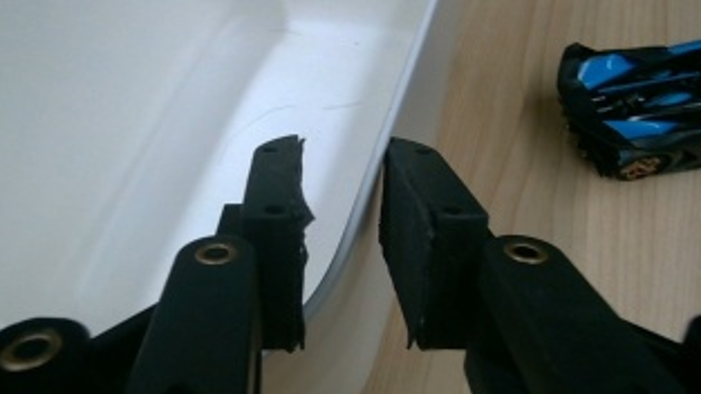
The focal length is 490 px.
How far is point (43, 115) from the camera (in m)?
0.244
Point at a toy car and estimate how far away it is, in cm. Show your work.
Pixel: (675, 108)
Edge pixels: (671, 45), (684, 170)
Apparent size = √((684 - 671)² + (170 - 45)²) = 126 px
Physical size ≈ 6.4 cm
Depth = focal length · physical size / apparent size = 490 · 6.4 / 126 = 24.9 cm
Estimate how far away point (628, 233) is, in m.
0.230
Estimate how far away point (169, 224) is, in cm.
26.9
